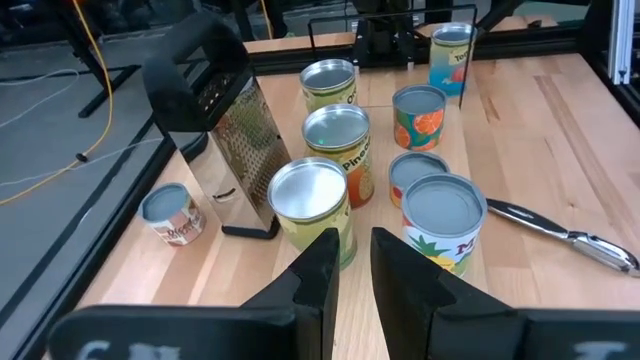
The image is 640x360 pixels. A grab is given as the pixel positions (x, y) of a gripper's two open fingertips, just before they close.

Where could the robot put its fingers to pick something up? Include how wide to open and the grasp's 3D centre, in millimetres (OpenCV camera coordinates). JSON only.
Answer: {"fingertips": [[146, 238], [202, 197]], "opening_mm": 87, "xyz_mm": [-198, 45, 433]}

